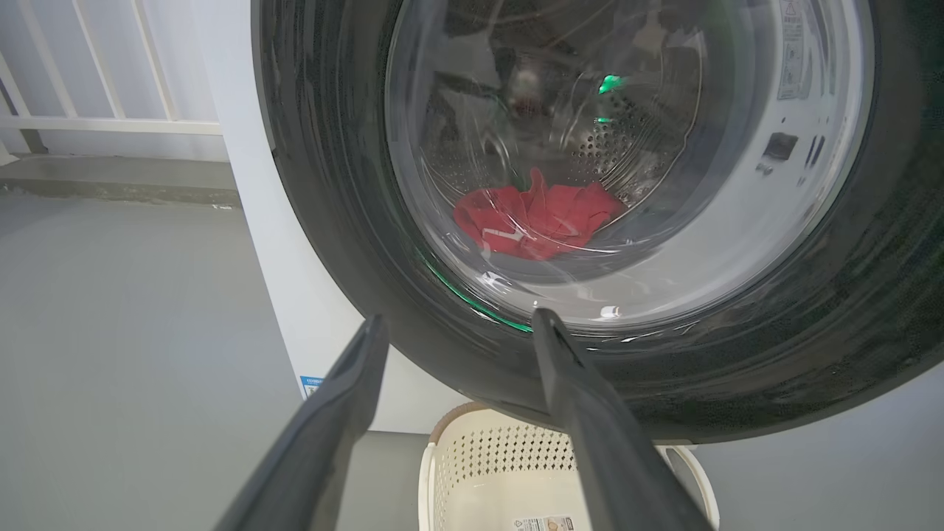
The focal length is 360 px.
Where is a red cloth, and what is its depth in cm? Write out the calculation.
Position in the image: (535, 223)
Edge pixels: (474, 240), (603, 189)
Size in the image = sqrt((603 - 474)^2 + (240 - 189)^2) = 139 px
Actual size: about 13.9 cm
Depth = focal length * actual size / size in the image = 360 * 13.9 / 139 = 36.0 cm
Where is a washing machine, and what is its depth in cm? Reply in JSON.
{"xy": [644, 164], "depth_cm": 34.0}
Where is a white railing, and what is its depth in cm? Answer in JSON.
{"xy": [136, 124], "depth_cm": 91.2}
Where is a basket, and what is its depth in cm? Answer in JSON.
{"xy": [499, 481], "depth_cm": 45.6}
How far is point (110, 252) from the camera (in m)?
0.798
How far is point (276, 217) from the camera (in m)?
0.321
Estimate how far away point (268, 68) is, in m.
0.233
